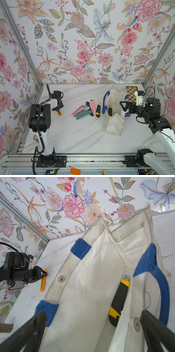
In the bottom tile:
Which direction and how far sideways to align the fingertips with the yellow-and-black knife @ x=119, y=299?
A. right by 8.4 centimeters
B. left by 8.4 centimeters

A

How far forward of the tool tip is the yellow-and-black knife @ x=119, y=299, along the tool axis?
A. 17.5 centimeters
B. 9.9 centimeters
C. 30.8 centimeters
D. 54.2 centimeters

A

